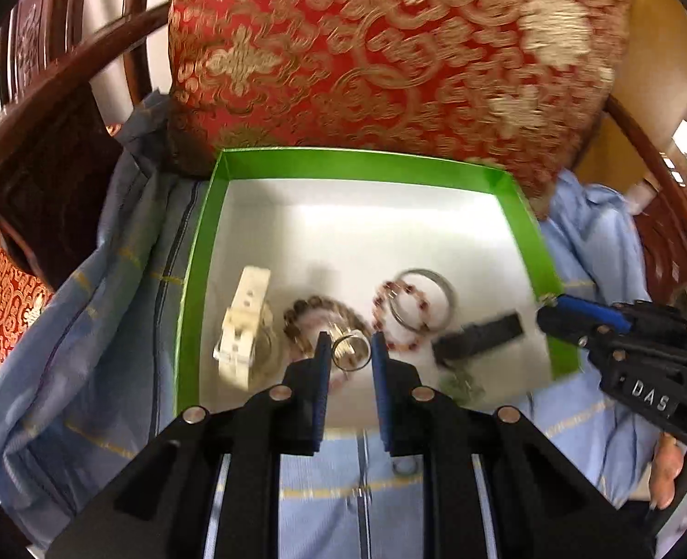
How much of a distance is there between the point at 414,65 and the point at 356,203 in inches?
4.82

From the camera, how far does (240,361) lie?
0.430 ft

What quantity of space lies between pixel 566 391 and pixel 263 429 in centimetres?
26.5

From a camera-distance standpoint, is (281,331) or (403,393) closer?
(403,393)

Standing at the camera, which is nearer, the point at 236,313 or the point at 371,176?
the point at 236,313

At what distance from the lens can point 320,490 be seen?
0.474ft

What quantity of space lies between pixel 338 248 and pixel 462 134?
13.1 cm

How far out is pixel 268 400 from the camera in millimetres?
75

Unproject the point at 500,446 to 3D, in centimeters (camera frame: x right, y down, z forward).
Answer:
(3.9, 4.3, 5.5)

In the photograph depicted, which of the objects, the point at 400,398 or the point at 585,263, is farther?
the point at 585,263

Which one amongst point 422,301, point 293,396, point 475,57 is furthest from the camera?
point 422,301

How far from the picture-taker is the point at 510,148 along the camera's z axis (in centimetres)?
18.5

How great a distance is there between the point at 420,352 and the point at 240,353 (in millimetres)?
122

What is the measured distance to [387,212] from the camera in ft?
0.774

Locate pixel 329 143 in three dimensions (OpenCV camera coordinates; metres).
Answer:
(-0.011, -0.101, 0.194)

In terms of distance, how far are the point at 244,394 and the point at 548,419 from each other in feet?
0.795

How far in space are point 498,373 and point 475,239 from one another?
4.69 inches

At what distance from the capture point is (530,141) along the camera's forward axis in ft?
0.575

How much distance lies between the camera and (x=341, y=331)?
18.9cm

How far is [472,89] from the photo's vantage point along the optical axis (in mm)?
145

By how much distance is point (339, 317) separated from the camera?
0.193 meters

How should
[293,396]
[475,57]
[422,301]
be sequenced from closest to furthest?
[293,396]
[475,57]
[422,301]

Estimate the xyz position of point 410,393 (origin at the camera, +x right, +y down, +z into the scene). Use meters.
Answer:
(0.020, 0.035, 0.080)
